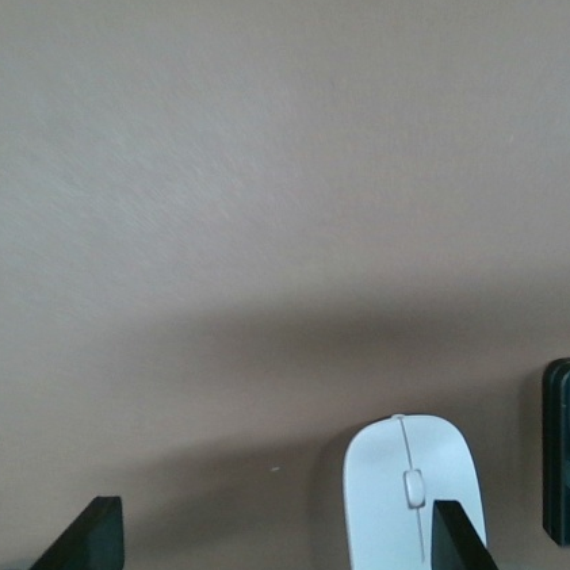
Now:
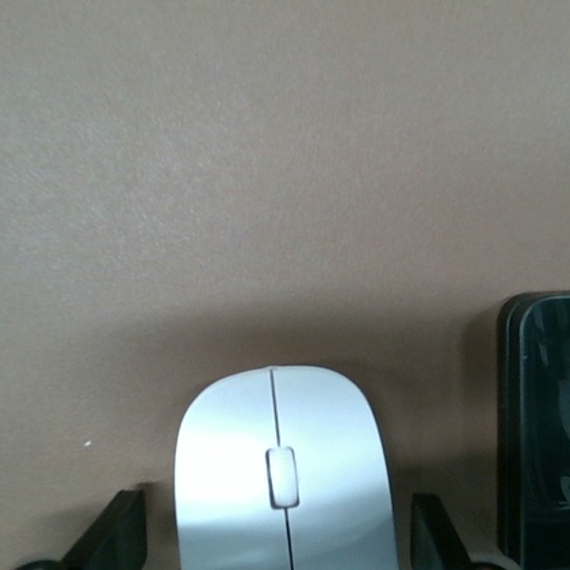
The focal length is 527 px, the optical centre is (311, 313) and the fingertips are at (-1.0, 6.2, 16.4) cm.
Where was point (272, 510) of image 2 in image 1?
[409, 510]
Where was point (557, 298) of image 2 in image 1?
out of view
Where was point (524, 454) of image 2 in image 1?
[563, 466]
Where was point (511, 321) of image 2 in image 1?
[553, 381]
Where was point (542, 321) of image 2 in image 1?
out of view
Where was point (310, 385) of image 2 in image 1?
[427, 428]
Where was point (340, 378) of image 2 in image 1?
[445, 423]
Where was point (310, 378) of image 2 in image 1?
[426, 423]
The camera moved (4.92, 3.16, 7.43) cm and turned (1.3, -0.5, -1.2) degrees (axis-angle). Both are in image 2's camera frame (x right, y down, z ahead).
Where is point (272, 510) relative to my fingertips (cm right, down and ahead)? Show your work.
In image 1: (409, 510)
Lens distortion: small
Without the rotation = (409, 510) rotated by (-1.3, 0.5, 1.2) degrees = (410, 526)
Shift in x = 410 − 272 = 138 px
Pixels from centre = 410 − 311 = 99 px
Depth = (focal length × move right − pixels from centre × move ahead) ÷ shift = (527 × 4.92 − 99 × 7.43) ÷ 138 = (2592.84 − 735.57) ÷ 138 = 1857.27 ÷ 138 = 13.5 cm
Right of the camera = (x − centre x) × depth ÷ focal length = (272 − 311) × 13.5 ÷ 527 = -1.0 cm
Down from the camera = (y − centre y) × depth ÷ focal length = (510 − 313) × 13.5 ÷ 527 = 5.0 cm
From the fingertips = (right, down, depth) − fingertips = (-1.0, 5.0, 13.5) − (-1.0, 6.2, 16.4) = (0.0, -1.2, -2.9) cm
Between the fingers? maybe
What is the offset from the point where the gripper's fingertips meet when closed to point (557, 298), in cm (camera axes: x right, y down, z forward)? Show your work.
In image 1: out of view, so can't triangulate
Depth by eye ≈ 14.9 cm
Right of the camera = (x − centre x) × depth ÷ focal length = (557 − 311) × 14.9 ÷ 527 = 7.0 cm
Down from the camera = (y − centre y) × depth ÷ focal length = (298 − 313) × 14.9 ÷ 527 = -0.4 cm
From the fingertips = (right, down, depth) − fingertips = (7.0, -0.4, 14.9) − (-1.0, 6.2, 16.4) = (8.0, -6.6, -1.5) cm
Between the fingers? no
